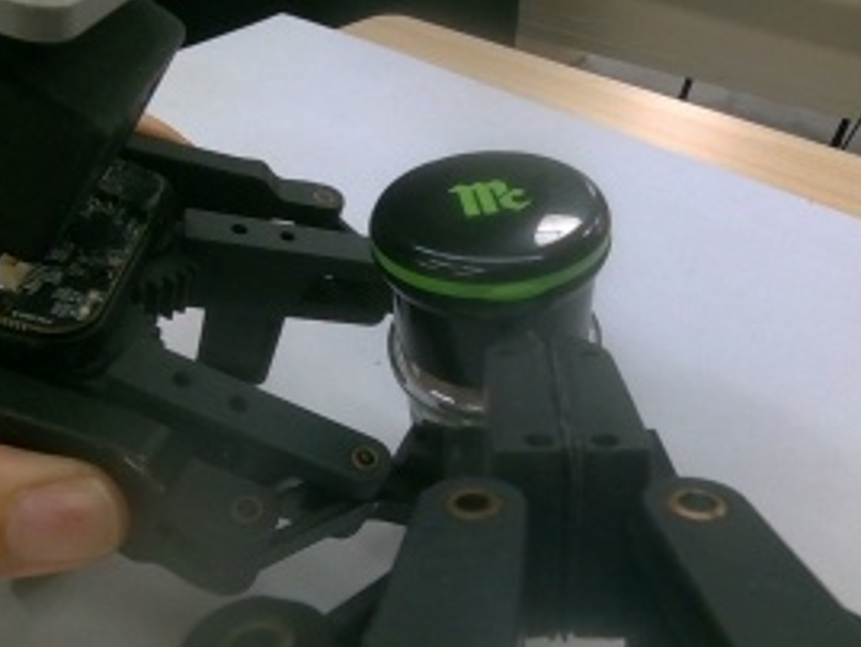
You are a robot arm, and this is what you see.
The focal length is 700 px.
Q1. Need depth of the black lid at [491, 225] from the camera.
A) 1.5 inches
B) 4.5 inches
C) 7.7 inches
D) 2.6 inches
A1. B

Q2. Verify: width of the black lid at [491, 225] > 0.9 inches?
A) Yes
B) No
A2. A

